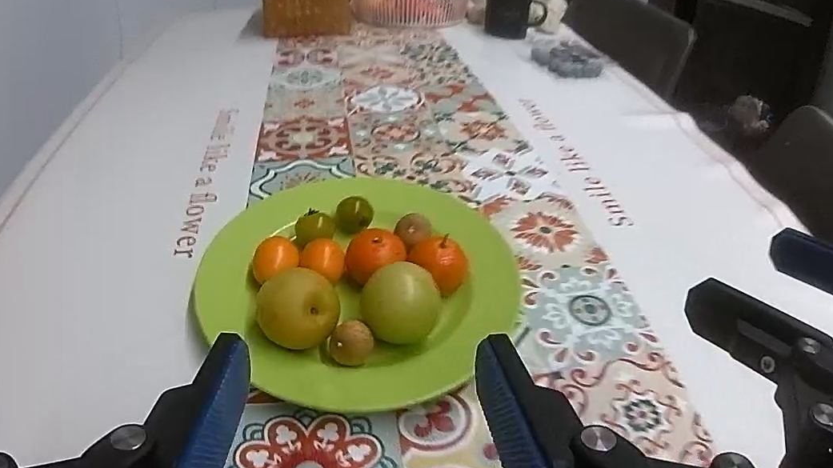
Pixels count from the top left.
(1) So the gripper opens to 40 cm. Is the green plate at column 401, row 377 too wide for it?
Solution: no
(2) Which side of the image would the wicker box at column 303, row 2 move toward on its way to the dark mug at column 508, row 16, the left or the right?
Solution: right
(3) From the camera's view, to reach the white basket at column 432, row 2, which way must the wicker box at column 303, row 2 travel horizontally?
Solution: right
(4) How does the green plate at column 401, row 377 compare with the white basket at column 432, row 2 in distance from the camera? Answer closer or farther.
Solution: closer
